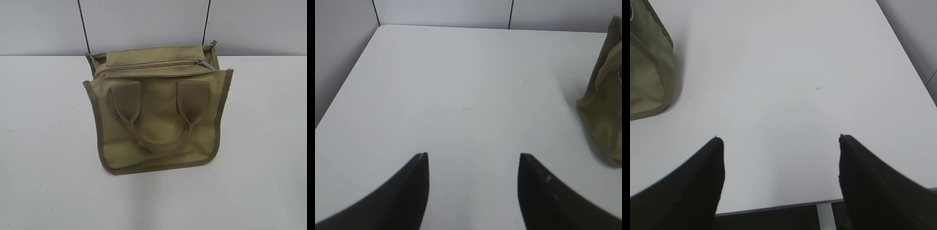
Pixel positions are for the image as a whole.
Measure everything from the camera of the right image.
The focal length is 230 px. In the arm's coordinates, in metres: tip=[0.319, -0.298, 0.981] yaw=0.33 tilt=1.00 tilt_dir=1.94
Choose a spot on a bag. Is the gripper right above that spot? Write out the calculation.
Bag: at (649, 67)
Where the gripper would land: (789, 215)
Offset right in the picture: about -0.200 m
Offset up in the picture: about 0.199 m
Picture right, in the arm's axes = (cos(yaw), sin(yaw)) = (cos(0.33), sin(0.33)) = (0.946, 0.324)
Picture up, in the arm's axes = (-sin(yaw), cos(yaw)) = (-0.324, 0.946)
Move = offset right * picture right + offset up * picture up = -0.200 * (0.946, 0.324) + 0.199 * (-0.324, 0.946) = (-0.254, 0.123) m
New position = tip + move = (0.319, -0.298) + (-0.254, 0.123) = (0.065, -0.175) m
Length of the move = sqrt((-0.254)^2 + 0.123^2) = 0.282 m
Lined up (within 0.02 m)? 0.282 >= 0.02, so no
